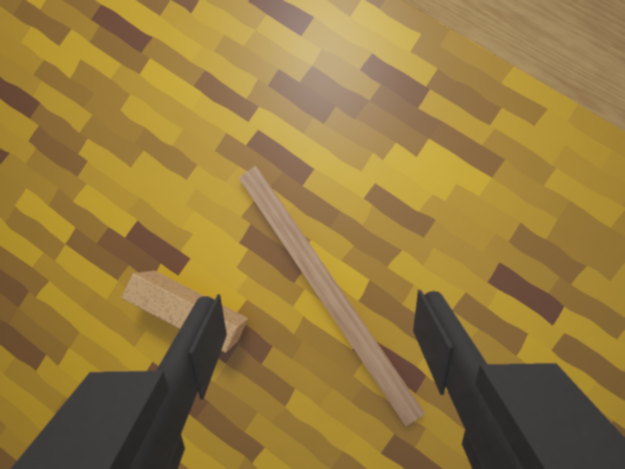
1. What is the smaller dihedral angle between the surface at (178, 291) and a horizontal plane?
about 89 degrees
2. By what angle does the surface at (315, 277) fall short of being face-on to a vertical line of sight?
about 0 degrees
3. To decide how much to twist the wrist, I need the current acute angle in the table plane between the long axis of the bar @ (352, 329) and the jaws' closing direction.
about 57 degrees
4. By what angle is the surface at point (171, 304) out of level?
about 0 degrees
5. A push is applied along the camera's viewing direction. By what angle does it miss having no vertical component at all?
about 85 degrees
